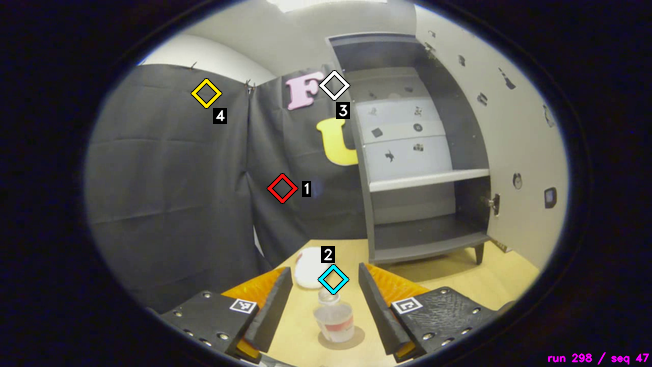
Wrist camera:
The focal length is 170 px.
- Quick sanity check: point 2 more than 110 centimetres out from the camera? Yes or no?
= No
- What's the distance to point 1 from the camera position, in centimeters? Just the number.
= 99.7
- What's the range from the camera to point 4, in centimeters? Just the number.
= 70.6
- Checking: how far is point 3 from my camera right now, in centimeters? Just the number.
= 90.5
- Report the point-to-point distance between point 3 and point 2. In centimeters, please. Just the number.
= 120.9
